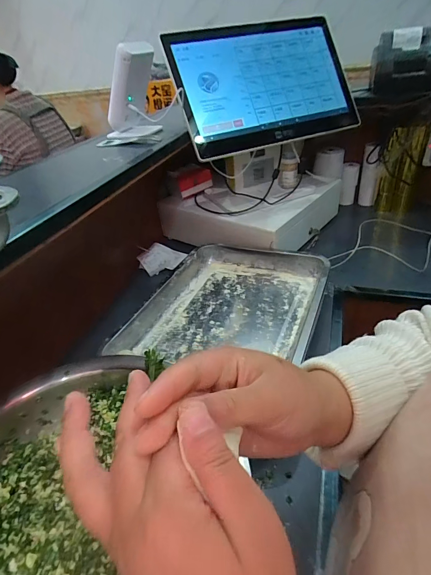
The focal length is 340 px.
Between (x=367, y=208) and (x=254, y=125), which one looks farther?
(x=367, y=208)

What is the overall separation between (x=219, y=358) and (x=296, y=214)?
2.007 ft

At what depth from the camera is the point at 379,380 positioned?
0.835 ft

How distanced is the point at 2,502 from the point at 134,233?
0.66 meters

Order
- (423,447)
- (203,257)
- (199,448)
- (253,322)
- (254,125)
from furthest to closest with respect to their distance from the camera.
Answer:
(203,257), (254,125), (253,322), (423,447), (199,448)

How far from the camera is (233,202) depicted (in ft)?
2.64

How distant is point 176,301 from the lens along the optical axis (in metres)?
0.66

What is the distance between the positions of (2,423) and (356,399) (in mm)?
410

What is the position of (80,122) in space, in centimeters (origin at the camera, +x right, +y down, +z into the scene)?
(-80.8, -98.2, 200.1)

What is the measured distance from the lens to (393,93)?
0.72m

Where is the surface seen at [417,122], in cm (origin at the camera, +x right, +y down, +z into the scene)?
(46.8, -38.3, 77.9)

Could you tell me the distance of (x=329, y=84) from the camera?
2.414 ft

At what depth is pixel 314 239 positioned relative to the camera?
2.722 ft

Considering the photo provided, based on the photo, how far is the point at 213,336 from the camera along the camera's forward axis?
0.58 metres

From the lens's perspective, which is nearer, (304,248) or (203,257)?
(203,257)

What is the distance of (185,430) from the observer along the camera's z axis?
160 millimetres

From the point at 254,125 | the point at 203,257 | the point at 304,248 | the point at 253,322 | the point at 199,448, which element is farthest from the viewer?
the point at 304,248

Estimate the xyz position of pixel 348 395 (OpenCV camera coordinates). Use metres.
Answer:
(0.093, 0.075, 0.234)

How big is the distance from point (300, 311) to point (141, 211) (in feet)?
1.67

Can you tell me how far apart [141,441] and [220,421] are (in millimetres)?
42

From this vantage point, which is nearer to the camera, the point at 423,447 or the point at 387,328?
the point at 423,447

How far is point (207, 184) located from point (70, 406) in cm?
79.6

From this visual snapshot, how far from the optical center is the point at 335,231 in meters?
0.89
